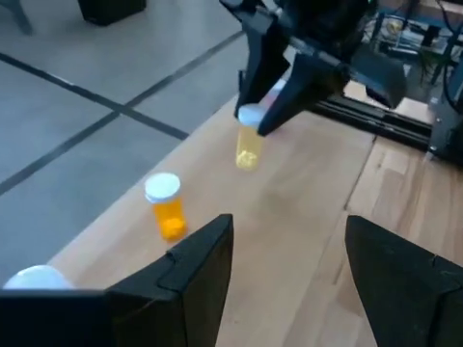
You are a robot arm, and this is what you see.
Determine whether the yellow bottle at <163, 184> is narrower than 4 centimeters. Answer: Yes
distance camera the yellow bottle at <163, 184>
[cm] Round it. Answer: Around 24 centimeters
